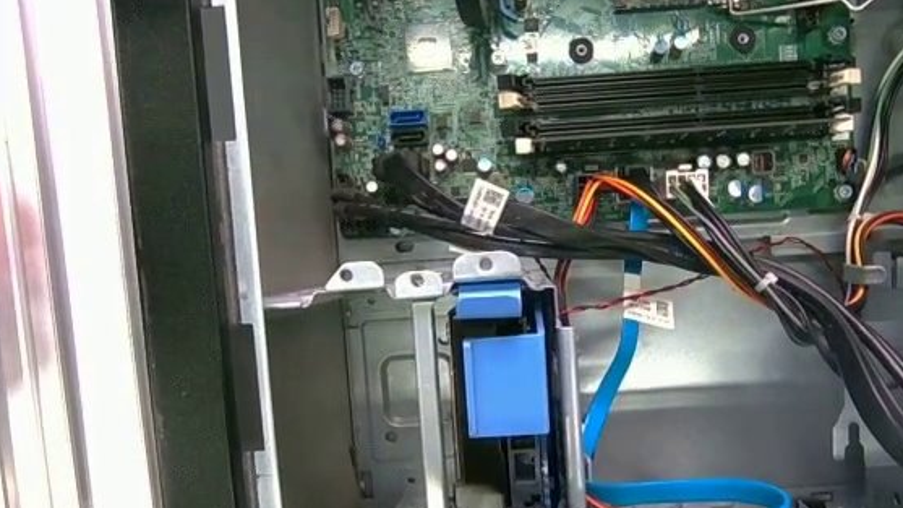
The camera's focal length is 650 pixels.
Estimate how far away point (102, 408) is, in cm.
33.5
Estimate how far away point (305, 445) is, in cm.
24.3
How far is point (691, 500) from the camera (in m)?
0.186
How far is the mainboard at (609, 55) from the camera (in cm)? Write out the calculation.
Real size ≈ 24.3 cm
Endpoints: (326, 55), (850, 55)
Size in pixels = 850 - 326 = 524 px
Depth = focal length · real size / size in pixels = 650 · 24.3 / 524 = 30.1 cm
